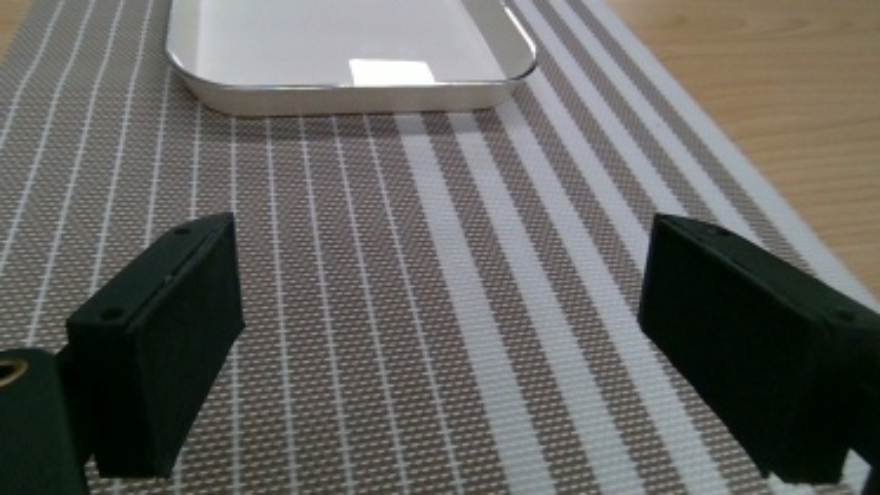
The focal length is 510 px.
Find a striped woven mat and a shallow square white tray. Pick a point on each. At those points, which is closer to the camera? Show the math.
Striped woven mat: at (392, 284), depth ≈ 15.6 cm
Shallow square white tray: at (352, 29), depth ≈ 24.7 cm
Depths: 15.6 < 24.7
Closer to the camera: striped woven mat
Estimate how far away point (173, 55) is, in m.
0.187
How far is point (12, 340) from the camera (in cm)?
13.0
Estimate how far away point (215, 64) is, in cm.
21.4
